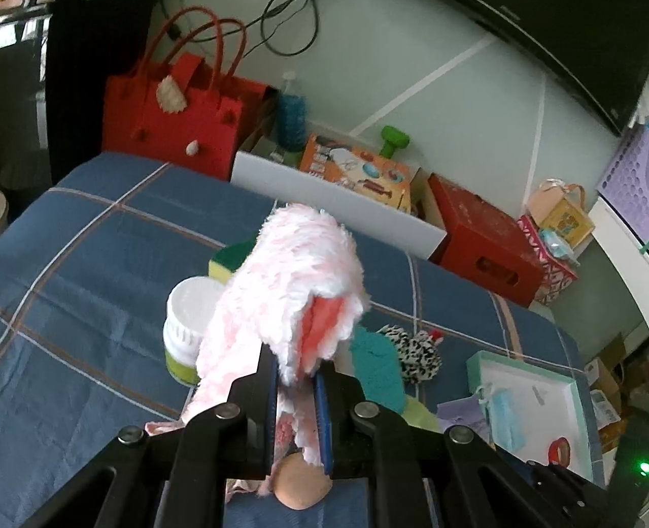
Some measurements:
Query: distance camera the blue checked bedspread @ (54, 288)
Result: It's roughly 230 mm from the lens.
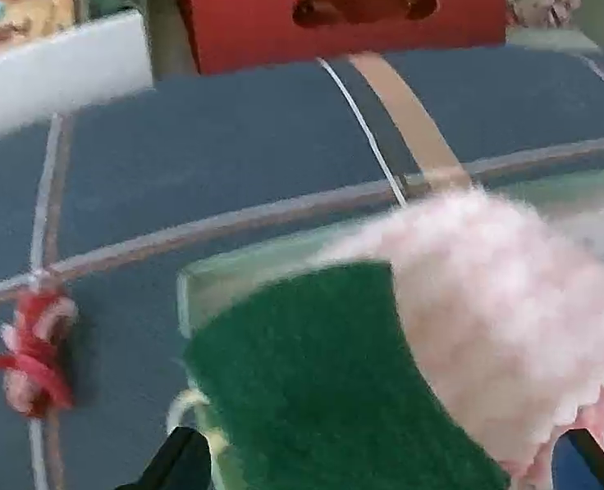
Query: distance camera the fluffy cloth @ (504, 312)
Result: It's roughly 163 mm from the lens.
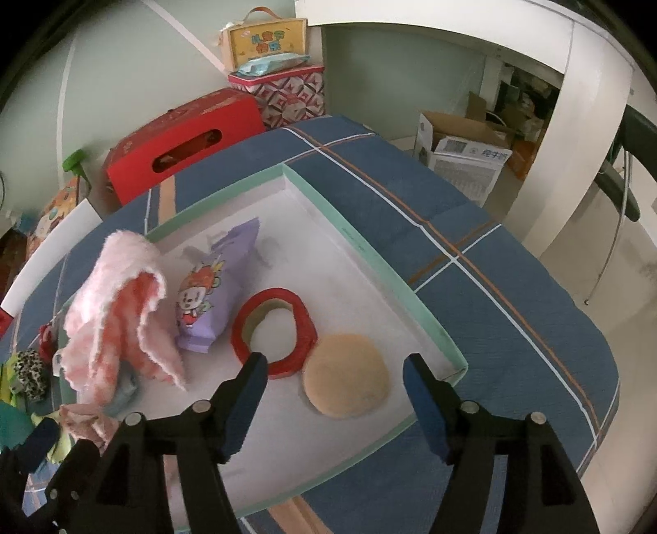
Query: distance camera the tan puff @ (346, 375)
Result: It's roughly 137 mm from the lens.
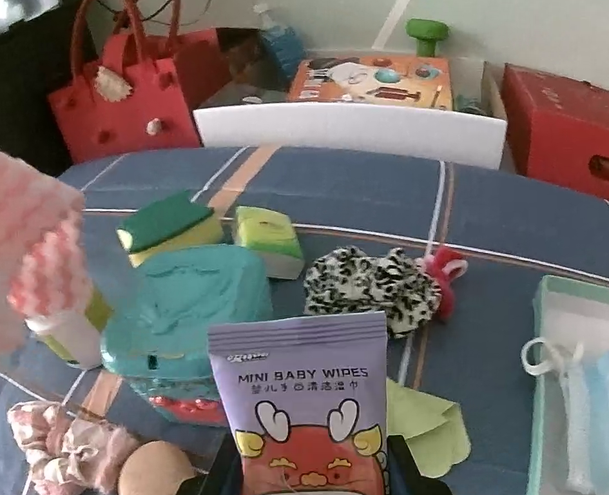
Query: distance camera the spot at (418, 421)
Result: It's roughly 189 mm from the lens.
